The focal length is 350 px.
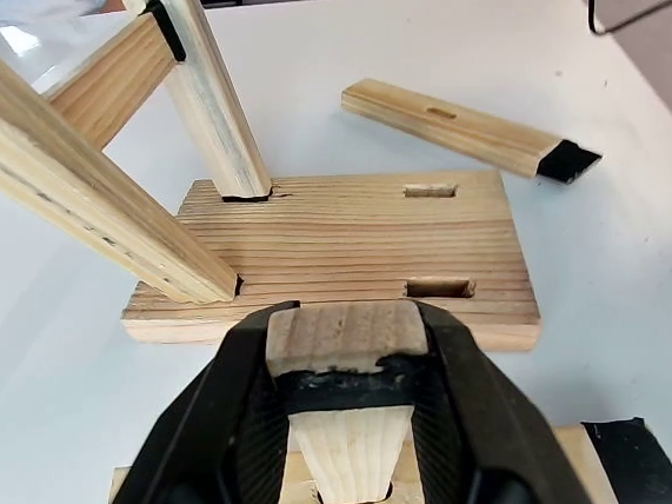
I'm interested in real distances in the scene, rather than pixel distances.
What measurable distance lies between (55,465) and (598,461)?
256mm

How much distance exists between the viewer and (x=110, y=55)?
172 mm

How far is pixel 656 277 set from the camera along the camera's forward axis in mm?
217

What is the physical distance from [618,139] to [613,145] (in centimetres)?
1.2

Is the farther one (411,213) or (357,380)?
(411,213)

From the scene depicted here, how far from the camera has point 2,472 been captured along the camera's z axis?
0.18 metres

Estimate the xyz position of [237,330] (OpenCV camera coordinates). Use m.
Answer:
(-0.021, 0.017, 0.074)

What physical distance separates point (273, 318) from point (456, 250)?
0.562ft

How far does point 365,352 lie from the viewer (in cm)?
6.6

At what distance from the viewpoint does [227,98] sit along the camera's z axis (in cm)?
23.4

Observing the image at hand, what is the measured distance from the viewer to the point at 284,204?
0.887 feet

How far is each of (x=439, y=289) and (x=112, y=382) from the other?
20.3 cm

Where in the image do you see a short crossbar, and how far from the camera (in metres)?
[345,336], 0.069 metres

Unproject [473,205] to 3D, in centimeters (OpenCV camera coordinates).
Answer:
(9.4, -3.1, 24.8)

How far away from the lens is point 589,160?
28.4 centimetres

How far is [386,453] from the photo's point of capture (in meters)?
0.09

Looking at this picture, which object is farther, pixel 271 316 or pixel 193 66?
pixel 193 66

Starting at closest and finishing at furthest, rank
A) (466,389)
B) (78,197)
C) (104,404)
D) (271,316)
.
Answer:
1. (466,389)
2. (271,316)
3. (78,197)
4. (104,404)
